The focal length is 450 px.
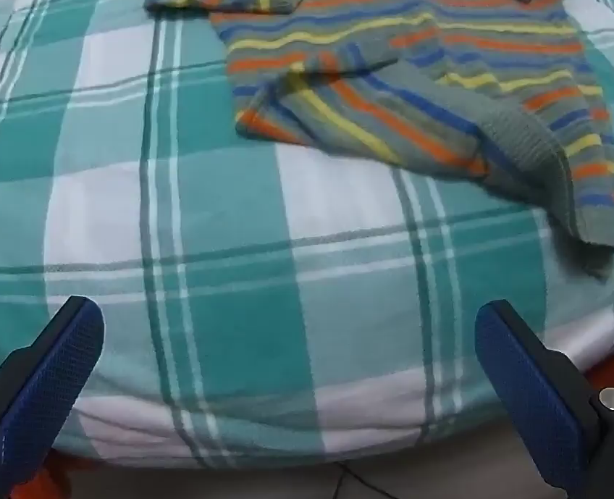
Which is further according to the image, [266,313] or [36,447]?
[266,313]

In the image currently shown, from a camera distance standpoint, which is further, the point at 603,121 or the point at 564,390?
the point at 603,121

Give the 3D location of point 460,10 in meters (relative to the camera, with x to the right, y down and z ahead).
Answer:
(0.156, -0.228, 0.379)

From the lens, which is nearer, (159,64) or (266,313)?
(266,313)

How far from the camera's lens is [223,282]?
0.283 meters

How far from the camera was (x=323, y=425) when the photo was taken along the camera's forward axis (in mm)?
295

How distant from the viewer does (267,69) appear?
0.339 m

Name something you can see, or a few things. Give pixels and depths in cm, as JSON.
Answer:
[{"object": "teal plaid bed", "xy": [75, 130], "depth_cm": 31.5}, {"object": "small striped knit sweater", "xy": [401, 35], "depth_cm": 35.7}]

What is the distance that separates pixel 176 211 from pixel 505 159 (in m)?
0.225

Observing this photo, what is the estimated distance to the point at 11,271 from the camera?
26.3 centimetres

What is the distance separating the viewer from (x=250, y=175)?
0.306 metres

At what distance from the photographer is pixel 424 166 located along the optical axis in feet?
0.993

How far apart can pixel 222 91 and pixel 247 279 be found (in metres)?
0.155

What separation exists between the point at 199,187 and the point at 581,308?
30.8 centimetres

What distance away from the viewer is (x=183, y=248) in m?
0.286

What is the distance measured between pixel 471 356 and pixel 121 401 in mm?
241

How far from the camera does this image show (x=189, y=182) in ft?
0.991

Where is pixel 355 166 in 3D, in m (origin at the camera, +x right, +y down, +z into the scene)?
(0.034, -0.057, 0.309)
